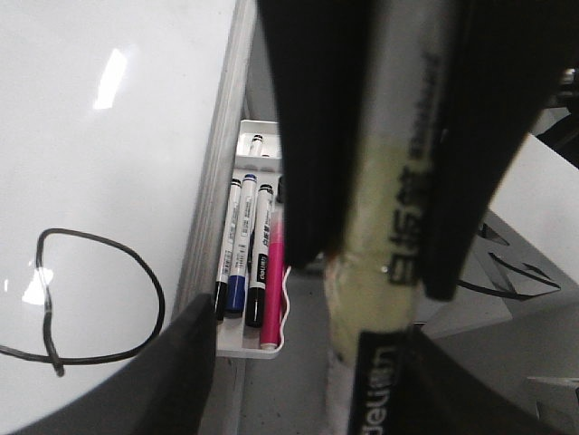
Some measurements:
fingers to the marker at [397, 181] how far
a) 0.02 m
b) 0.03 m
c) 0.10 m
d) 0.06 m
Answer: d)
